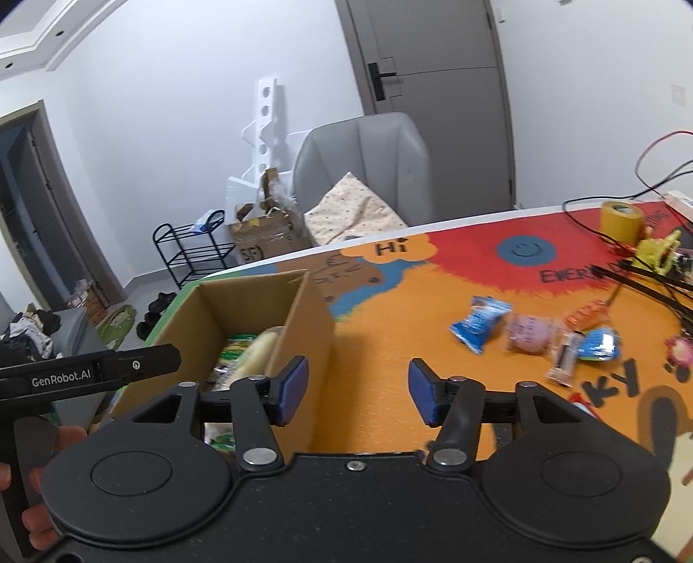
Where in the image do you see the pink snack, and how far from the camera (in cm)?
(529,337), 29 cm
Which one's further back, the spot at (305,79) or the spot at (537,49)?
The spot at (305,79)
Point to a blue packet.
(478,322)
Tell me the distance from the viewpoint to the spot at (324,18). (in cm)
138 cm
Where in the image do you see the orange mat, and how far from the camera (in cm)?
(390,328), 38 cm
